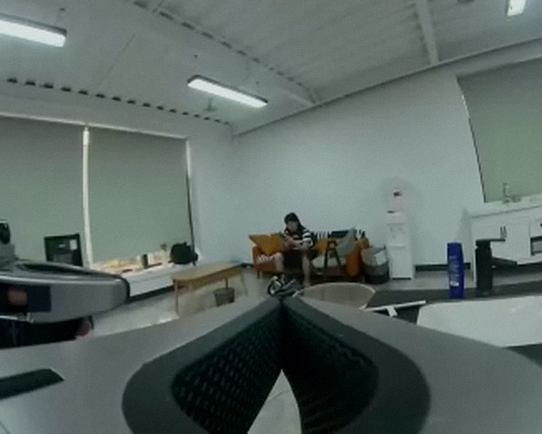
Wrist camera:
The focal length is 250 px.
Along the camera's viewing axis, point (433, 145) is 2.73m out.
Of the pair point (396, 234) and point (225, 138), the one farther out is point (225, 138).
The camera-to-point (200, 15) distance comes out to 1.69m.
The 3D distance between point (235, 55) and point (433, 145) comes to 2.64m.
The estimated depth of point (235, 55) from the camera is 2.27m.
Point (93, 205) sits 3.04m from the camera.
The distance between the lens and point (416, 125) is 2.83m.
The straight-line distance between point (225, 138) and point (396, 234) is 3.40m.
